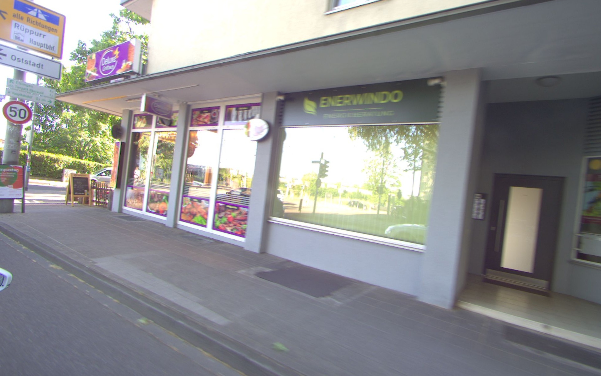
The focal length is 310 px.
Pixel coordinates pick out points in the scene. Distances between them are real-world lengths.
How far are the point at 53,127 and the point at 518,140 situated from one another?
1370 inches

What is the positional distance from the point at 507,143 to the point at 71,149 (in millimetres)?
32538

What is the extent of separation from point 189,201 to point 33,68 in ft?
17.8

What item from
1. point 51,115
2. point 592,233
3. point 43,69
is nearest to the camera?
point 592,233

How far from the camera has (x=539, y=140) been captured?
19.4 feet

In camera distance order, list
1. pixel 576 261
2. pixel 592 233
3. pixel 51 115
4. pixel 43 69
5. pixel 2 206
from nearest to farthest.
1. pixel 576 261
2. pixel 592 233
3. pixel 43 69
4. pixel 2 206
5. pixel 51 115

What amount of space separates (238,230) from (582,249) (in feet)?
21.7

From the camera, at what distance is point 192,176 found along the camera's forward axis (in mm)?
8208

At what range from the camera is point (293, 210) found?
6.68m

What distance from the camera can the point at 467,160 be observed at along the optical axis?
13.7 ft

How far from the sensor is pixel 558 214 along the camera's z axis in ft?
18.8

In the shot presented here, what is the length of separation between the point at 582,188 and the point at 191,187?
8285 mm

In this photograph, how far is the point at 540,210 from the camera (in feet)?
19.4

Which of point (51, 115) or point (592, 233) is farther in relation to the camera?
point (51, 115)

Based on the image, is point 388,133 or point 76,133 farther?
point 76,133

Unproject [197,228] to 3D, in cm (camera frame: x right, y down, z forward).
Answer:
(-254, 75, 755)

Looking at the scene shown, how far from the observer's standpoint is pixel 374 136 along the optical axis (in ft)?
18.8

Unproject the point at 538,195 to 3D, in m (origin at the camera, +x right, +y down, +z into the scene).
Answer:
(4.58, -0.01, 5.98)

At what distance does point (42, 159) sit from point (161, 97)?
914 inches

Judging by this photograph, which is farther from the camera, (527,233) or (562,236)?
(527,233)

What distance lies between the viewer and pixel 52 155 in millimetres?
24786

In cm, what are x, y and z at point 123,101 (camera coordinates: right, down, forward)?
(-505, -258, 877)

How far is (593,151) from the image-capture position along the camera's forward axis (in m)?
5.41
